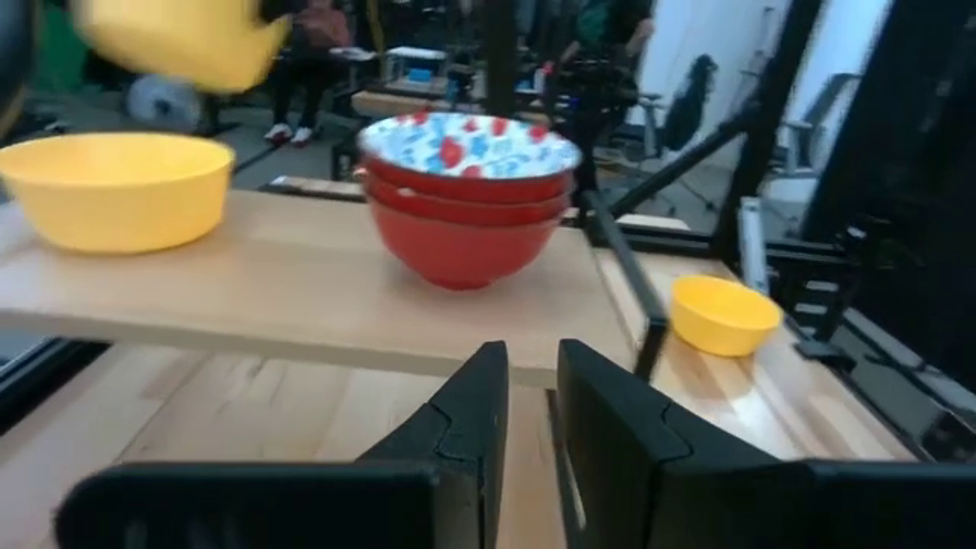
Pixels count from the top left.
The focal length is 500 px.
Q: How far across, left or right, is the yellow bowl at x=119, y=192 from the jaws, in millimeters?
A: Left 207 mm
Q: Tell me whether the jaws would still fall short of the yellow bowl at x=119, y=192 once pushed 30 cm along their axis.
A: No
